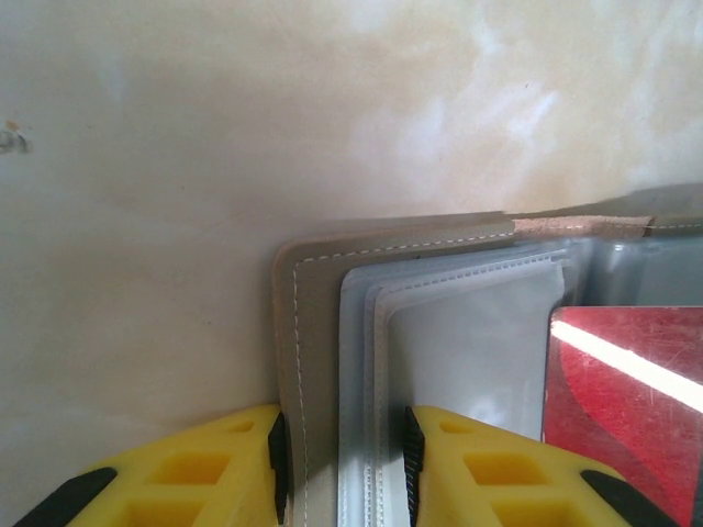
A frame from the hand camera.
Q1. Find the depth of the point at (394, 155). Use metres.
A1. It's 0.086 m away.

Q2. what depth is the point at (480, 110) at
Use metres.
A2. 0.091 m, roughly.

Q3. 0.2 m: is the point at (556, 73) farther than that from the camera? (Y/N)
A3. N

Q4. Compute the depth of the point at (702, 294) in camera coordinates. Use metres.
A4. I'd estimate 0.124 m.

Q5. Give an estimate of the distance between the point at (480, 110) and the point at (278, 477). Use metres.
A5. Somewhere around 0.084 m.

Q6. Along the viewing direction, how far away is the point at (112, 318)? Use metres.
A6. 0.072 m from the camera.

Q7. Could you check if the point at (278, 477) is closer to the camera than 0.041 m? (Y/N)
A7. N

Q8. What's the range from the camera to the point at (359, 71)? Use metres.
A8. It's 0.078 m away.

